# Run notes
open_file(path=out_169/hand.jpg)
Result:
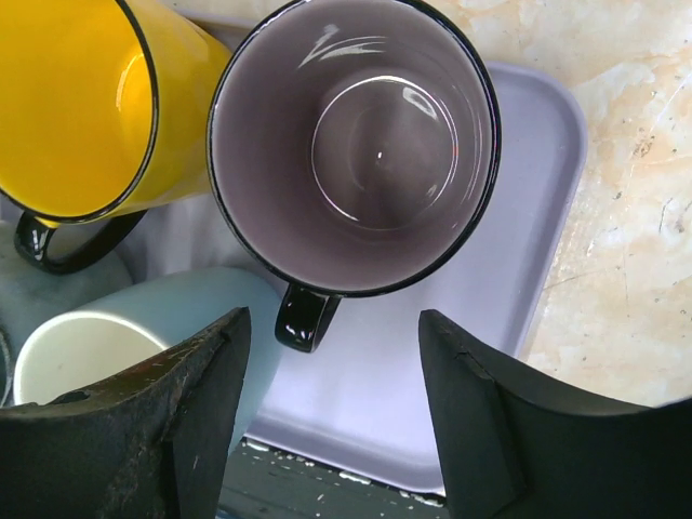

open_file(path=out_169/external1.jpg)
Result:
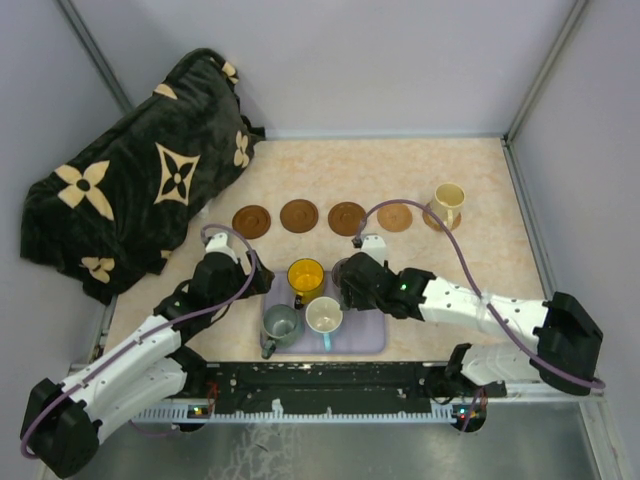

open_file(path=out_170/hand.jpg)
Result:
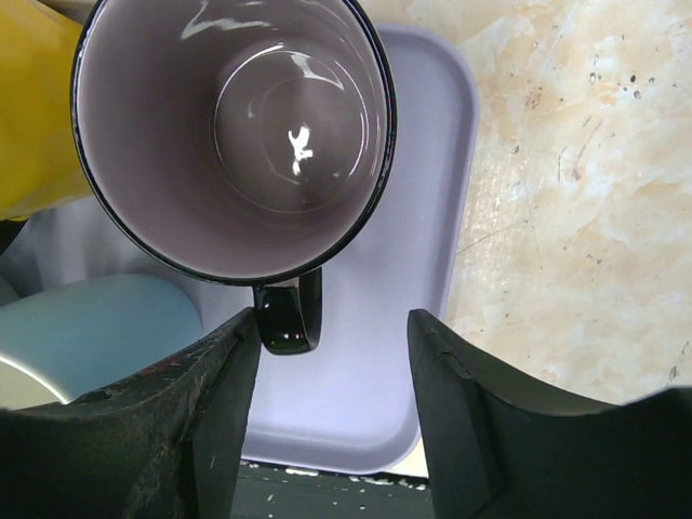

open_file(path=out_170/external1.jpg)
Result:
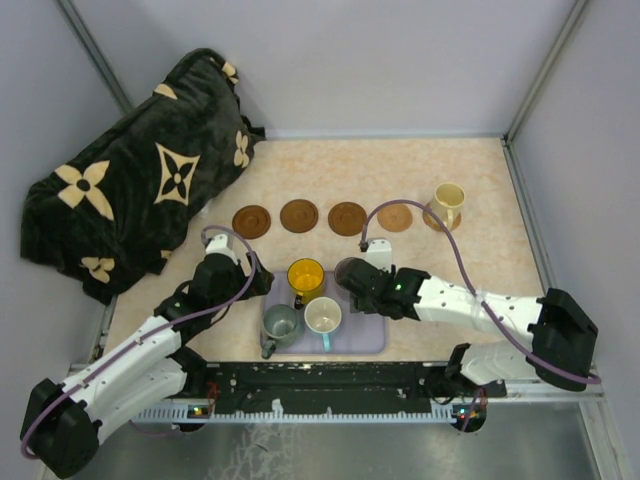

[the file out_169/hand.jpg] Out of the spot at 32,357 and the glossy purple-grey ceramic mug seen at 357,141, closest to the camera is the spot at 32,357.
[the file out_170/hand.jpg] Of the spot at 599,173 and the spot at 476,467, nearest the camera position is the spot at 476,467.
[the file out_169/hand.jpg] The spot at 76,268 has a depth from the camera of 19.1 cm.
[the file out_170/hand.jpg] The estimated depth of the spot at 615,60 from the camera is 17.9 cm.
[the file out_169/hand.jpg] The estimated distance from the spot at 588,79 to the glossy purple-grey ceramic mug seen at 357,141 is 10.4 cm.
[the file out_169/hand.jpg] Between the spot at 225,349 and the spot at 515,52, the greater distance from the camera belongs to the spot at 515,52.
